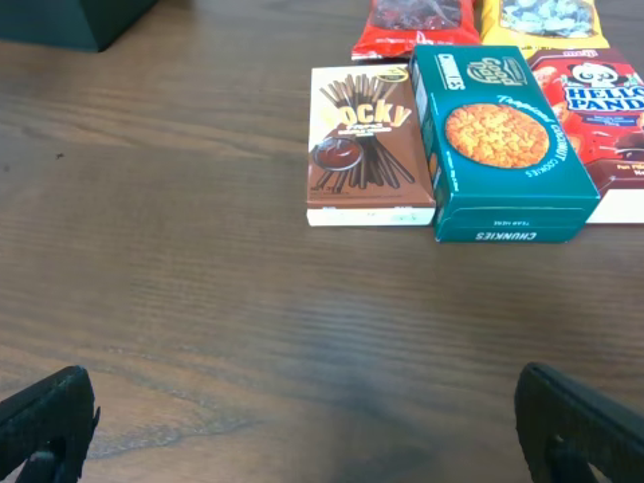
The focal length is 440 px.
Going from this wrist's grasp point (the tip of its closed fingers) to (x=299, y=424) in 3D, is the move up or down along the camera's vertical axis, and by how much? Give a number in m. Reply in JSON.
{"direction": "down", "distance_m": 0.050}

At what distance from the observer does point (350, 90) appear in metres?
0.318

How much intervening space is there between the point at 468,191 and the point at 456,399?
4.13 inches

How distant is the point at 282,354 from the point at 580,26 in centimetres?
36.4

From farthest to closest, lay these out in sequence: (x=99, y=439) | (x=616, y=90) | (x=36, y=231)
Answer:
(x=616, y=90), (x=36, y=231), (x=99, y=439)

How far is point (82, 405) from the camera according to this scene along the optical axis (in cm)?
9.0

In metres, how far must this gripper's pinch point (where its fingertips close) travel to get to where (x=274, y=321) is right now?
0.138

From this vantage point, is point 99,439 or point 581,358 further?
point 581,358

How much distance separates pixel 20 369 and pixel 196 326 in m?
0.090

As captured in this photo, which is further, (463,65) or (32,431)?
(463,65)

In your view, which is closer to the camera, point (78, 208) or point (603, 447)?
point (603, 447)

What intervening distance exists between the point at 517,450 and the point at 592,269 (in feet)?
0.387

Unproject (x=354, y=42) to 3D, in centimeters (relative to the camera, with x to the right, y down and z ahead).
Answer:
(3.1, -18.9, 41.2)

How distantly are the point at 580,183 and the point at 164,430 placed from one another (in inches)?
9.63

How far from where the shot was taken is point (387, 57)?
0.368 metres

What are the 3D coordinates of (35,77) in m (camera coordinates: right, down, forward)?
(-0.259, -0.149, 0.376)

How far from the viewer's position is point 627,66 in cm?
31.6

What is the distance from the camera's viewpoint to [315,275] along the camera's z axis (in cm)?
25.0

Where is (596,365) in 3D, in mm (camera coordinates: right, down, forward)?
(134, 61, 219)

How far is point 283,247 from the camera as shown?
262 millimetres

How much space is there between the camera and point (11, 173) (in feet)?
0.983

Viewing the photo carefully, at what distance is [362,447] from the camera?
0.636 ft

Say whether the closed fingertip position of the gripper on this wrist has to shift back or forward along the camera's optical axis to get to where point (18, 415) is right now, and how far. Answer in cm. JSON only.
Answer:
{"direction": "back", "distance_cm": 2.5}

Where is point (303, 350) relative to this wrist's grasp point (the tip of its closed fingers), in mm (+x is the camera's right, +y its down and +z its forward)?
(-4, 21, 127)

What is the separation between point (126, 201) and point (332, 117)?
0.150 meters

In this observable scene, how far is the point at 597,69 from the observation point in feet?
1.031

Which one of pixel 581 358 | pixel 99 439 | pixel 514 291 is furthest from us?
pixel 514 291
